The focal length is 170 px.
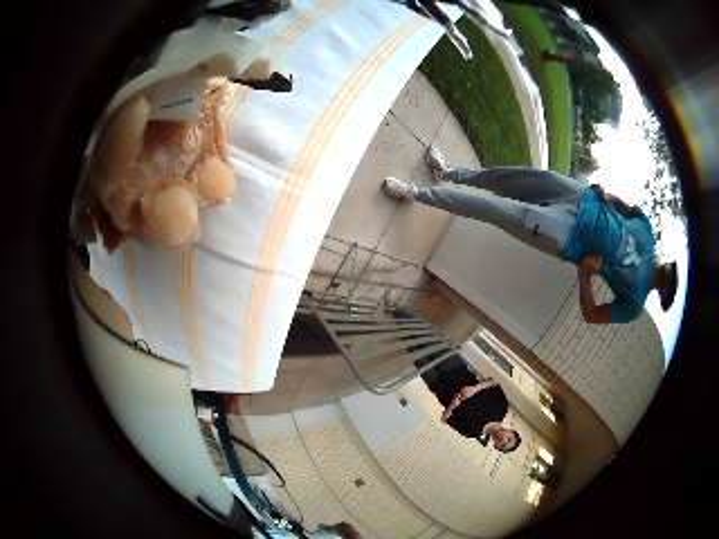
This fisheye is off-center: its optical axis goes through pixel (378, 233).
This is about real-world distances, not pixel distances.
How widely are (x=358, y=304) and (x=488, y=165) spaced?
1.83 m

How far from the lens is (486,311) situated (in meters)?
1.10

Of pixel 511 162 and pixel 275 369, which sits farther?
pixel 511 162

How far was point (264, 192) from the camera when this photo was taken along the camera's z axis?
0.09 meters

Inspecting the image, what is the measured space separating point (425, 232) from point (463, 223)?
390mm

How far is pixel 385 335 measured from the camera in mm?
380

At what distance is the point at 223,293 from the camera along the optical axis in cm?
10.1

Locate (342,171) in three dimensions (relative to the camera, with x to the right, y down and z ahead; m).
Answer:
(-0.025, -0.056, 0.117)

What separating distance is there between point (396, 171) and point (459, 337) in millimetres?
5009

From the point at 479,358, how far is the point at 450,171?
6.57 meters

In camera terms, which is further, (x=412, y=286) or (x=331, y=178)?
(x=412, y=286)

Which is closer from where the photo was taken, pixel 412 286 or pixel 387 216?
pixel 387 216

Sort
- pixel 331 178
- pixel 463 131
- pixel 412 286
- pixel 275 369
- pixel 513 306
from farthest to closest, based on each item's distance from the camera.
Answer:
pixel 412 286 > pixel 463 131 > pixel 513 306 > pixel 275 369 > pixel 331 178

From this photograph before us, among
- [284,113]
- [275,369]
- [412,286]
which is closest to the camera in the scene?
[284,113]

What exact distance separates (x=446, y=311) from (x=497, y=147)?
7.842 feet

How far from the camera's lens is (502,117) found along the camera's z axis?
1.25 m

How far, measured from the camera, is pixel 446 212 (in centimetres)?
141.5

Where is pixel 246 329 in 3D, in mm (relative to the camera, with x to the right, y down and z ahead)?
(-122, 76, 124)

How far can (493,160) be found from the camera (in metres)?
1.46

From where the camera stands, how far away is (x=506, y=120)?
1.31 meters

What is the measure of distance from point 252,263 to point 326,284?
101.7cm

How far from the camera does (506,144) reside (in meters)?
1.50

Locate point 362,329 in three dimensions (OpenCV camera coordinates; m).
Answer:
(-0.031, 0.191, 0.375)
